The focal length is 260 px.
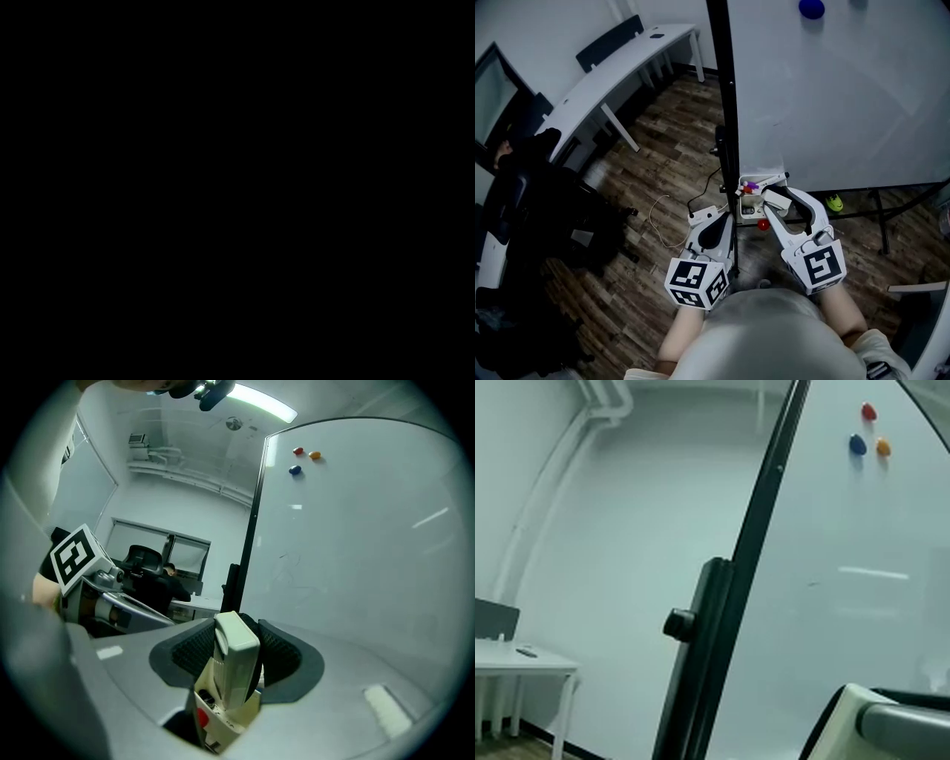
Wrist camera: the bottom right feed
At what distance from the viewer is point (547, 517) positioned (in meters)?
2.003

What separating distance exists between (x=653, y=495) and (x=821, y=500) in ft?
6.216

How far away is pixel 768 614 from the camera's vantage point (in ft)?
0.721

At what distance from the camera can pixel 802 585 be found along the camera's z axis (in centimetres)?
23.9

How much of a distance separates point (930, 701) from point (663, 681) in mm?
1661

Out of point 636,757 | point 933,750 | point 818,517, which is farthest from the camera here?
point 636,757

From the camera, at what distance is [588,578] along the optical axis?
1865 millimetres

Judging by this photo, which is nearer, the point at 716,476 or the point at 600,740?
the point at 600,740

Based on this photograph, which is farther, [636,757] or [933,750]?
[636,757]

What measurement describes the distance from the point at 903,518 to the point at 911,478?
0.104 metres

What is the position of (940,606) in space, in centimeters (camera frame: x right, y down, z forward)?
(40.2, 3.8, 35.7)

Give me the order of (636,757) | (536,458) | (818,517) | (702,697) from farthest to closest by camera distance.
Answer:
1. (536,458)
2. (636,757)
3. (818,517)
4. (702,697)

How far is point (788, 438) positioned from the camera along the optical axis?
26.7 cm

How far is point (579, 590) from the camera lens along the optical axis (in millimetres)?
1846

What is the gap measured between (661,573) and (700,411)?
150.5 cm

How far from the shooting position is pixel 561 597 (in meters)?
1.851

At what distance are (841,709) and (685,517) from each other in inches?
73.57

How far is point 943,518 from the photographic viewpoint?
0.410m

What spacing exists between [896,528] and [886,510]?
0.031 metres

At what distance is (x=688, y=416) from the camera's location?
7.367ft

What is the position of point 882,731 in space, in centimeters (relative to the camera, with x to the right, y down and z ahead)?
(9.0, 8.1, 9.9)

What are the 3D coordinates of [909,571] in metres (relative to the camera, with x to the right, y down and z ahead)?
(0.285, -0.014, 0.321)
